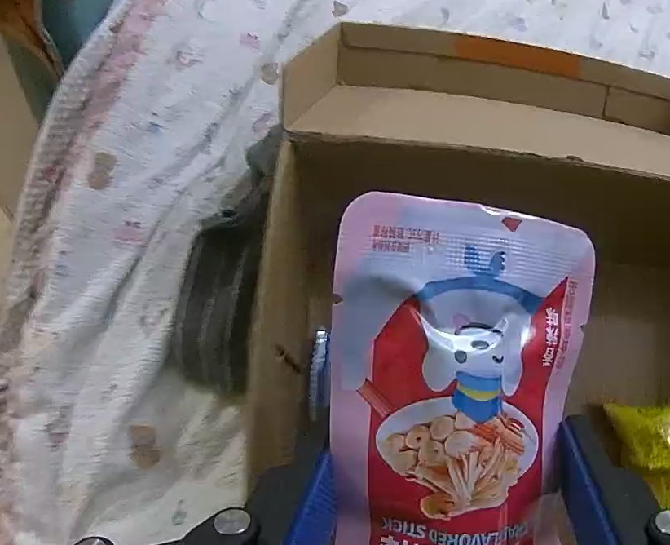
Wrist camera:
- Tell me the distance from the viewpoint to the spot at pixel (x=445, y=5).
A. 10 in B. 20 in
- B.
- In three-dimensional space, how far apart are the spot at pixel (x=445, y=5) and the spot at pixel (x=81, y=350)?
A. 20 in B. 35 in
- A.
- Identify the one closer to the camera: the spot at pixel (x=538, y=383) or the spot at pixel (x=218, y=111).
A. the spot at pixel (x=538, y=383) B. the spot at pixel (x=218, y=111)
- A.
- Find the distance between the spot at pixel (x=37, y=258) and the camera.
A. 14 in B. 10 in
- A.
